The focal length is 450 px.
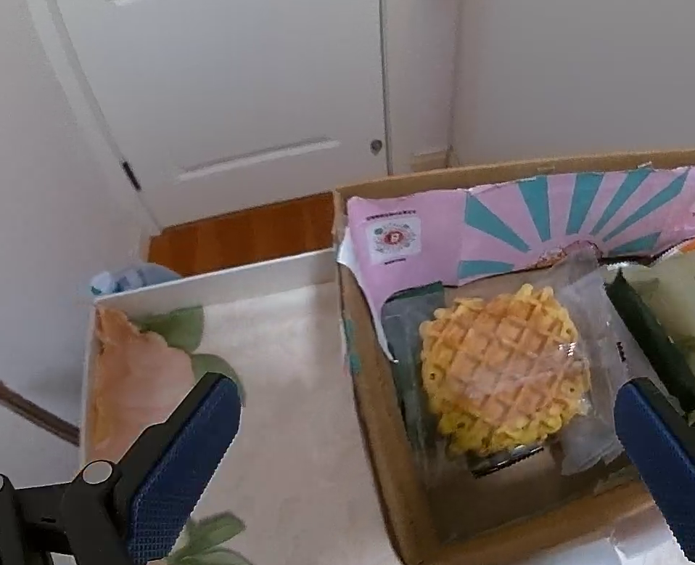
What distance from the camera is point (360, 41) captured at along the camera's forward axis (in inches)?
37.64

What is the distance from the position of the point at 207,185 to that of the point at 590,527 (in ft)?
4.258

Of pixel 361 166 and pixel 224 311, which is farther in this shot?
pixel 361 166

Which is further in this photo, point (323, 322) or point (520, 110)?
point (520, 110)

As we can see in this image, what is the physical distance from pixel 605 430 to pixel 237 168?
1.198 metres

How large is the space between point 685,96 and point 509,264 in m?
0.302

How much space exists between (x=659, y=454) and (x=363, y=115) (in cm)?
118.0

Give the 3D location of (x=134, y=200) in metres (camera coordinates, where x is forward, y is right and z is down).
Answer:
(1.217, -0.646, -0.227)

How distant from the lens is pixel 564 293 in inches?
9.23

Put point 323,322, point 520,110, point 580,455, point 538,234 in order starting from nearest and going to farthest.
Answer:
point 580,455 → point 538,234 → point 323,322 → point 520,110

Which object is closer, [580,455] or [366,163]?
[580,455]

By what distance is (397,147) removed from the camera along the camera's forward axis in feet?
4.153

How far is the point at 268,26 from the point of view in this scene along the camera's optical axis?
2.919ft

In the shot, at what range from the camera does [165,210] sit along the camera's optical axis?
1.306 metres

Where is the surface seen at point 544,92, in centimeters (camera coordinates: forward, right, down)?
(64.2, 31.9, -31.6)

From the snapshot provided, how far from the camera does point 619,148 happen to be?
48.0 cm

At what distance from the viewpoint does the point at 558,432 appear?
8.02 inches

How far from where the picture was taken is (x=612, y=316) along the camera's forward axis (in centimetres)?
22.3

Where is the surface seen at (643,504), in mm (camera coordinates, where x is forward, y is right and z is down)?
(118, 99, 82)

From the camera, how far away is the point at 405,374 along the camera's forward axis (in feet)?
0.804

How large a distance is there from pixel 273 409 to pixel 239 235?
111.6 cm

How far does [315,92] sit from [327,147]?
0.616 ft

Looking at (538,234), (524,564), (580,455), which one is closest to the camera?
(524,564)
